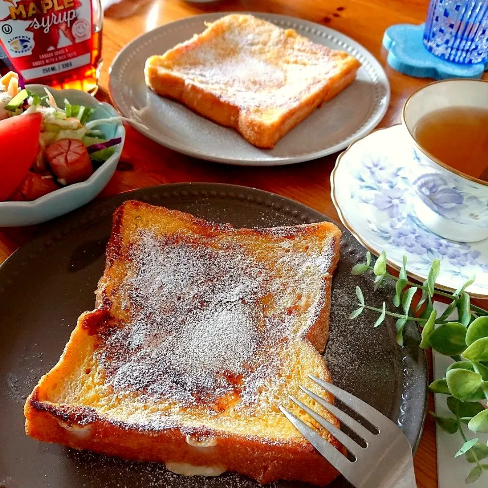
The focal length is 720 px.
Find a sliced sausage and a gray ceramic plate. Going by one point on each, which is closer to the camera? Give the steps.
Sliced sausage: pixel (69, 160), depth ≈ 39.8 cm
Gray ceramic plate: pixel (225, 140), depth ≈ 47.0 cm
Comparison: 39.8 < 47.0
Closer to the camera: sliced sausage
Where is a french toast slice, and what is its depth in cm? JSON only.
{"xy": [251, 76], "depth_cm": 51.3}
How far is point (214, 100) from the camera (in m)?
0.476
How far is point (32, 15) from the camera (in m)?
0.429
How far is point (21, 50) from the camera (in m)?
0.443
